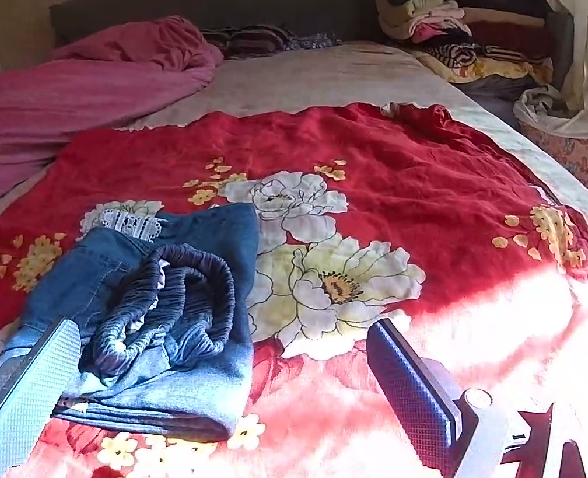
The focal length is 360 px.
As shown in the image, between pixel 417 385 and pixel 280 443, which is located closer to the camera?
pixel 417 385

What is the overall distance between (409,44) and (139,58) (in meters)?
1.231

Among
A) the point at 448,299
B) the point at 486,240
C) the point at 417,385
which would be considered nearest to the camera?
the point at 417,385

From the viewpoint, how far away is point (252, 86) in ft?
3.318

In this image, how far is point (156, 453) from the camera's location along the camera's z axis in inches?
7.16

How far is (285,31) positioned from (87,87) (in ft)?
4.337

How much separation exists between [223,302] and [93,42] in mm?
1157

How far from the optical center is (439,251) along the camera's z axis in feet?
1.046

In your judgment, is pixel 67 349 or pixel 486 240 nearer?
pixel 67 349

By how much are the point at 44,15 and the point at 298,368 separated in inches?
112.43

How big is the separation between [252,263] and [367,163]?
25.9 cm

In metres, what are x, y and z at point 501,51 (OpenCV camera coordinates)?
(1.040, -0.841, 1.320)

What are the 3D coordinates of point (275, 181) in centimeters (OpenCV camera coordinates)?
(-2.2, -7.1, 43.7)

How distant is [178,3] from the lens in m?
1.704

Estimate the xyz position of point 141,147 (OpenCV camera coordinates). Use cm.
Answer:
(-28.1, -17.1, 61.0)

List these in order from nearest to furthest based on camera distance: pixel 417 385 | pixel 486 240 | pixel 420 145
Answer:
pixel 417 385 < pixel 486 240 < pixel 420 145

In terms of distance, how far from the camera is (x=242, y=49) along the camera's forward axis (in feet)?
5.162

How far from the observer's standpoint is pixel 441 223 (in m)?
0.348

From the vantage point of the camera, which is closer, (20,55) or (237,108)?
(237,108)

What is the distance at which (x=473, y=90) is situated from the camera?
137.4 cm

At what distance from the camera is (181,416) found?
18.6 cm

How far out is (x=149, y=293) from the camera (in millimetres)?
223

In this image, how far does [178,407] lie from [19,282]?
281 millimetres
